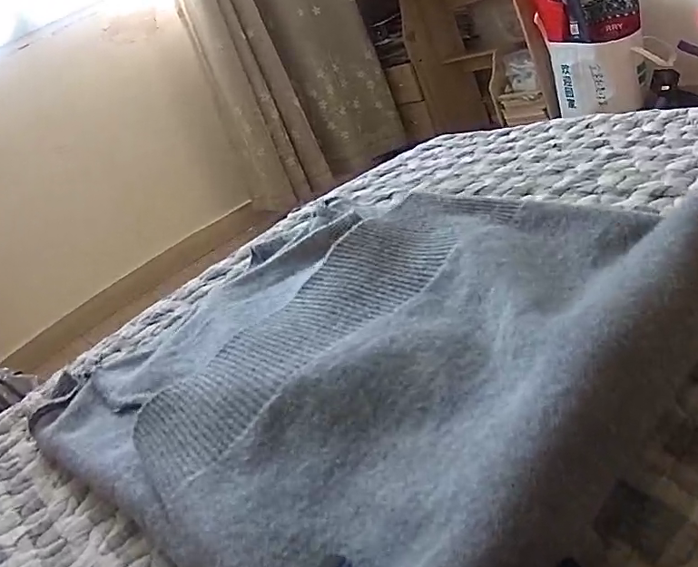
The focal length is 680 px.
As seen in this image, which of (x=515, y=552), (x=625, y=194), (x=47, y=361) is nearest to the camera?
(x=515, y=552)

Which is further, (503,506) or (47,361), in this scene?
(47,361)

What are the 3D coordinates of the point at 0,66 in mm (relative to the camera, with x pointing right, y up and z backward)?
(-1249, 818, -2116)

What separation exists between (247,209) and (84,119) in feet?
2.41

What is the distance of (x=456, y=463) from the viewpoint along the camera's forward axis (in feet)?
0.56

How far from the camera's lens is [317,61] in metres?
2.48

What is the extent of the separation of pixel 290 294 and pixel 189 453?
4.44 inches

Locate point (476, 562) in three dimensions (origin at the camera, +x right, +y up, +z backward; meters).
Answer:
(0.026, -0.059, -0.134)

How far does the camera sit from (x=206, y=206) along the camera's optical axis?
2577mm

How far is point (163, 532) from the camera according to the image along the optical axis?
0.22 meters

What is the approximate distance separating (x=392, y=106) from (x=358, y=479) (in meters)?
2.61

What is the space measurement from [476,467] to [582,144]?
39.4 centimetres

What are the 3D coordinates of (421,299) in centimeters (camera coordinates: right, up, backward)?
(2.8, -0.6, -26.0)

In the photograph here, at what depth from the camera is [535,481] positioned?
147 millimetres

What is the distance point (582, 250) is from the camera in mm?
260

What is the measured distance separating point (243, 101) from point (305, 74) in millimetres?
276

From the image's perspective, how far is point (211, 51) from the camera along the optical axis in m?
2.29

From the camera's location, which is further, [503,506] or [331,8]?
[331,8]

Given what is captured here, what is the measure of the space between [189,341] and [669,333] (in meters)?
0.26

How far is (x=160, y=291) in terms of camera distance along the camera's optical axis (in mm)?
2370

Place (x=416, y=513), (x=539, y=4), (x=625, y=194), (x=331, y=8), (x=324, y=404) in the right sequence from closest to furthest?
(x=416, y=513), (x=324, y=404), (x=625, y=194), (x=539, y=4), (x=331, y=8)

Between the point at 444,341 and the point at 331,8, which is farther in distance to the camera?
the point at 331,8

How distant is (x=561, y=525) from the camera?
0.470 ft
